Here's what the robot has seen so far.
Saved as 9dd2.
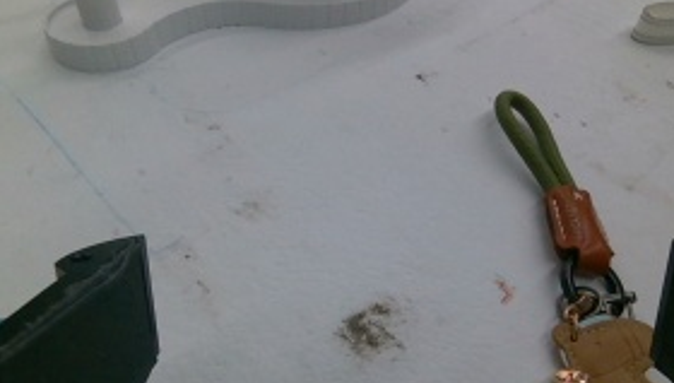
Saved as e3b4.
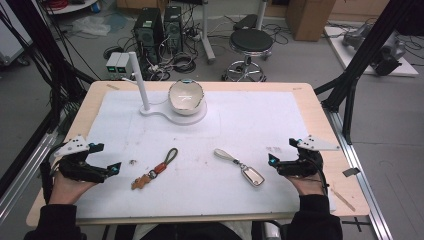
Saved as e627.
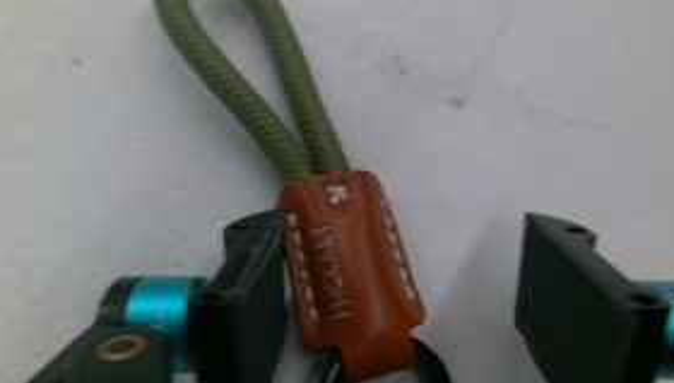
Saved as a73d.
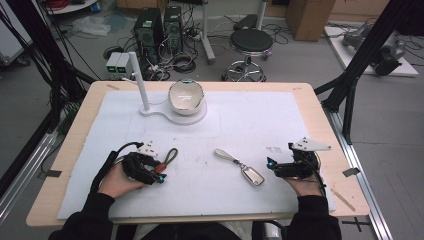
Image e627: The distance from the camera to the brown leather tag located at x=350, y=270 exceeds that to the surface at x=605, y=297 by 3.1 centimetres.
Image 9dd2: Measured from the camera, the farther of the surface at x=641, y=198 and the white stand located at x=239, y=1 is the white stand located at x=239, y=1.
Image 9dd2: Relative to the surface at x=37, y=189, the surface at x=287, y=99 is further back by 4.8 centimetres.
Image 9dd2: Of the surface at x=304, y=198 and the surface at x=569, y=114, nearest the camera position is the surface at x=304, y=198.
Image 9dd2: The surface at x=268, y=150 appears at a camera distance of 24.8 centimetres.
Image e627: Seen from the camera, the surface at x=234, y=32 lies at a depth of 13.3 centimetres.
